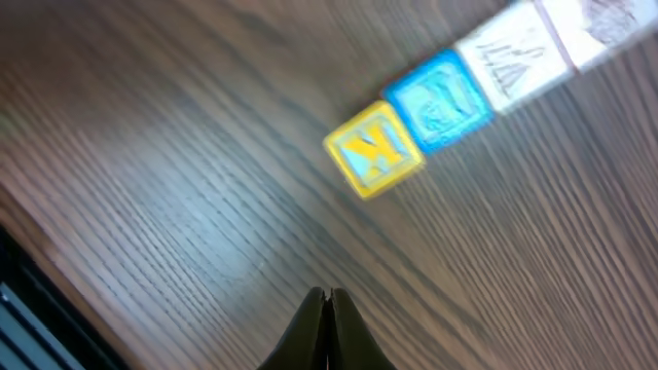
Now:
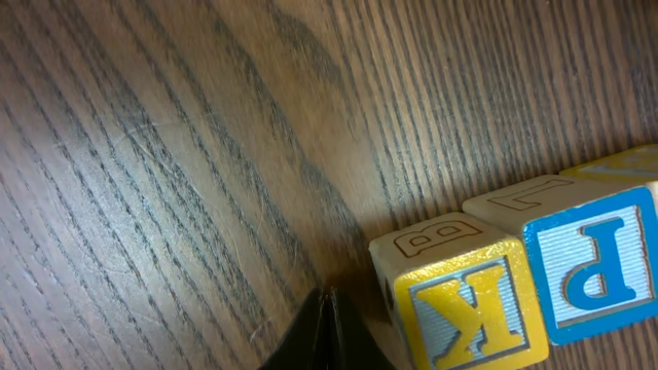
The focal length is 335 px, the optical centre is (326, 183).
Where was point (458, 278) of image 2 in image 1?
[361, 132]
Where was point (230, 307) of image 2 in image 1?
[267, 193]
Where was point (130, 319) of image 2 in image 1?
[218, 212]
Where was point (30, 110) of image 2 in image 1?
[136, 113]
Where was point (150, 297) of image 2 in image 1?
[224, 198]
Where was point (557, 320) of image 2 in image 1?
[424, 141]
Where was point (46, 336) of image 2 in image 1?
[182, 231]
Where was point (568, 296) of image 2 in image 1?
[426, 126]
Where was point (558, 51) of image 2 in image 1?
out of view
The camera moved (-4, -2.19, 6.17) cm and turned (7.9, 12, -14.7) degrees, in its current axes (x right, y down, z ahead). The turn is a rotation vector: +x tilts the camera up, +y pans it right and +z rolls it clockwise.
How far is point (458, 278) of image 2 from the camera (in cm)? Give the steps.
Match in image 1: (361, 132)
Lens distortion: small
Without the rotation = (361, 132) rotated by (-7.9, -12, 14.7) degrees = (297, 180)
Shift in x = 297 - 458 = -161 px
Pixels from centre = 297 - 326 = -29 px
Depth = (focal length * move right - pixels from centre * move ahead) / shift = (335 * (-4) - (-29) * 6.17) / (-161) = (-1340 - (-178.93)) / (-161) = -1161.07 / (-161) = 7.2 cm
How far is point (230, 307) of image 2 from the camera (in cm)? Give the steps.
Match in image 1: (267, 193)
Lens distortion: small
Without the rotation = (267, 193) rotated by (-7.9, -12, 14.7) degrees = (183, 215)
Shift in y = 215 - 307 = -92 px
Pixels from centre = 215 - 183 = 32 px
Depth = (focal length * move down - pixels from centre * move ahead) / shift = (335 * (-2.19) - 32 * 6.17) / (-92) = (-733.65 - 197.44) / (-92) = -931.09 / (-92) = 10.1 cm
